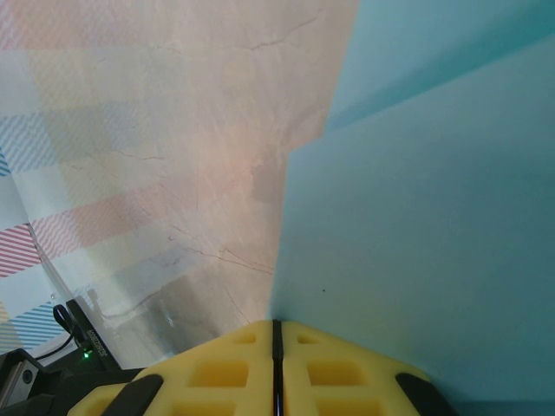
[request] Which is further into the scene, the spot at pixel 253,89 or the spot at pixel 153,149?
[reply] the spot at pixel 153,149
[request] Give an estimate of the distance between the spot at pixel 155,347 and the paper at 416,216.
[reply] 20.2 cm
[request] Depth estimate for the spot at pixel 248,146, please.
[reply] 7.9 cm
